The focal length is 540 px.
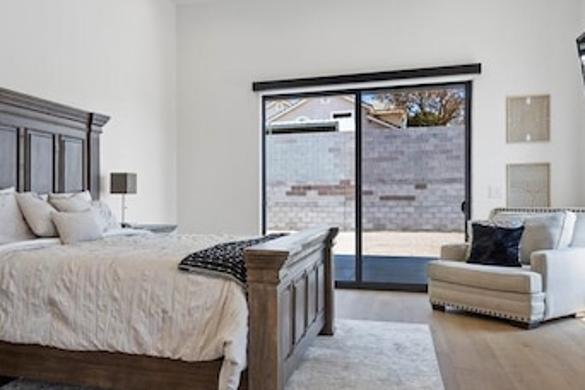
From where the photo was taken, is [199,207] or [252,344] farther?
[199,207]

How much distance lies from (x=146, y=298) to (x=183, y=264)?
25 cm

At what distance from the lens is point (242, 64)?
22.3 ft

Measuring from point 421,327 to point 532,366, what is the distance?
1.05 m

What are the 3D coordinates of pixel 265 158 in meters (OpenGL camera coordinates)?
(-0.37, 0.47, -6.93)

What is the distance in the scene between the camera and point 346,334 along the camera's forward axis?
4282 millimetres

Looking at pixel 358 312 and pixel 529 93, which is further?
pixel 529 93

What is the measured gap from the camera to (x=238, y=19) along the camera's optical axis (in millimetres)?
6828

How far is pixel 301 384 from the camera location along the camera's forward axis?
3104mm

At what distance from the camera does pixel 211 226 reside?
6892mm

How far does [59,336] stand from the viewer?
2.60 m

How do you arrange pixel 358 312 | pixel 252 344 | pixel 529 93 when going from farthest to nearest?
pixel 529 93, pixel 358 312, pixel 252 344

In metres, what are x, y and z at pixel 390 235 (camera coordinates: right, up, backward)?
(1.13, -0.48, -6.60)

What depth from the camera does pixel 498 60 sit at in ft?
20.4

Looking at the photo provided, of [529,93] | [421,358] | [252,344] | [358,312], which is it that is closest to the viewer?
[252,344]

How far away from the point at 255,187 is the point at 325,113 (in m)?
1.25

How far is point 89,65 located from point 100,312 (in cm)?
327

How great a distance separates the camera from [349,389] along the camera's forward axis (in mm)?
3054

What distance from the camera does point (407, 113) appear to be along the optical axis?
6570mm

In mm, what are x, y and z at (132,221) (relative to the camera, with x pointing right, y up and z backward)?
(-1805, -297, -5848)

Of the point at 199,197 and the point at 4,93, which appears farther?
the point at 199,197

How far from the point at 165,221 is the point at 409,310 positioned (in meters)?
3.16

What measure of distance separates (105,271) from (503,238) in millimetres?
3921
